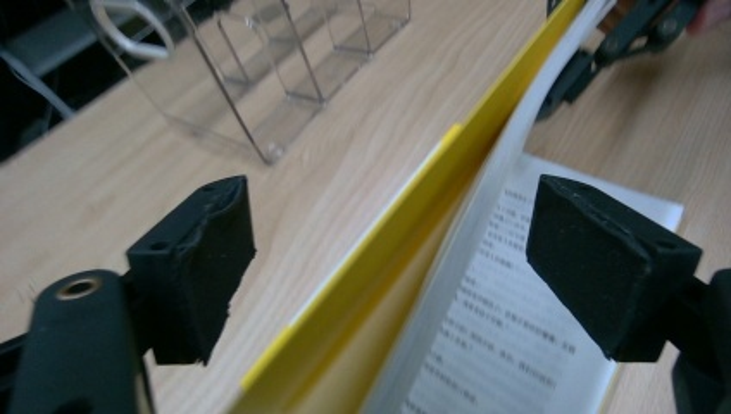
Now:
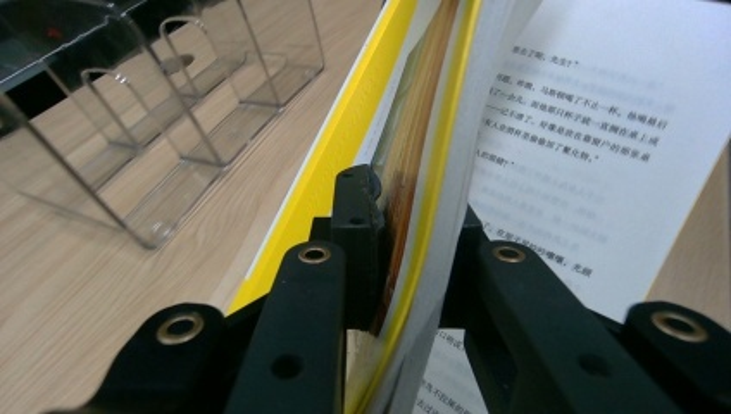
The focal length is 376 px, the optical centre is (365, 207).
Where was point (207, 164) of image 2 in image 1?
[309, 100]
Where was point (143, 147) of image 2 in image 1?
[253, 84]
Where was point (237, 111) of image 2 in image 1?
[332, 56]
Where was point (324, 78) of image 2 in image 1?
[410, 29]
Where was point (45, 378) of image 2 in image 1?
hidden
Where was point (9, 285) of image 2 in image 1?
[164, 183]
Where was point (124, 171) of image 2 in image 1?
[240, 103]
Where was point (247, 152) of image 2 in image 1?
[342, 92]
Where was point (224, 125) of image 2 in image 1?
[321, 67]
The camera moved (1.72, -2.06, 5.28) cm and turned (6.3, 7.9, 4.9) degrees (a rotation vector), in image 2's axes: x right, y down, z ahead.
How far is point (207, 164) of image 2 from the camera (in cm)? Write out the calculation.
In image 1: (309, 100)
Lens distortion: small
With the camera's turn undone = (309, 100) rotated by (-6.3, -7.9, -4.9) degrees = (249, 148)
Shift in x = 249 - 207 = 42 px
Pixels from centre = 249 - 365 = -116 px
Depth = (focal length * move right - pixels from centre * move ahead) / shift = (376 * 1.72 - (-116) * 5.28) / 42 = (646.72 - (-612.48)) / 42 = 1259.2 / 42 = 30.0 cm
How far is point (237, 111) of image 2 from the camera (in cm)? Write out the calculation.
In image 1: (332, 56)
Lens distortion: small
With the camera's turn undone = (332, 56) rotated by (-6.3, -7.9, -4.9) degrees = (270, 105)
Shift in x = 270 - 237 = 33 px
Pixels from centre = 270 - 365 = -95 px
Depth = (focal length * move right - pixels from centre * move ahead) / shift = (376 * 1.72 - (-95) * 5.28) / 33 = (646.72 - (-501.6)) / 33 = 1148.32 / 33 = 34.8 cm
